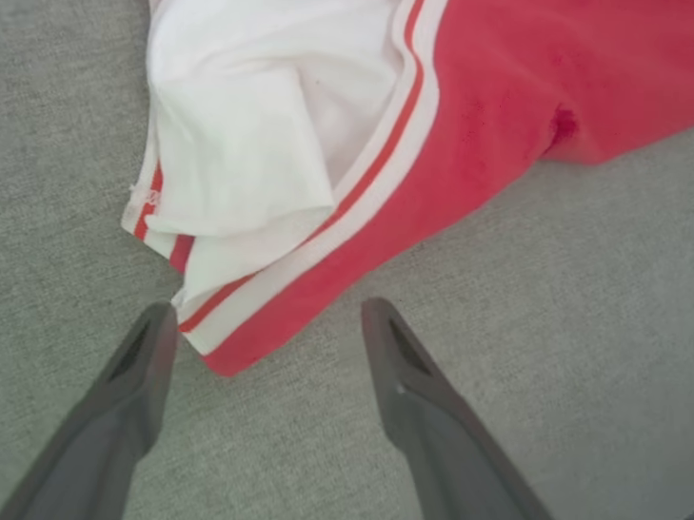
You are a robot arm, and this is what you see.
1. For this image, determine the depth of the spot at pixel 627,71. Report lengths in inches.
7.9 in
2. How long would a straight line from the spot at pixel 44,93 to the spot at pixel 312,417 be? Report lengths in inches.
5.4 in
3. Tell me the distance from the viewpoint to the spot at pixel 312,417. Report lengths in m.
0.158 m
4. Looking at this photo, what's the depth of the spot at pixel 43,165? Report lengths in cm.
13.1 cm
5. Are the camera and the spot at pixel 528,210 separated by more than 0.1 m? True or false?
True
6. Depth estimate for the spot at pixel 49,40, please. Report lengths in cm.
13.5 cm
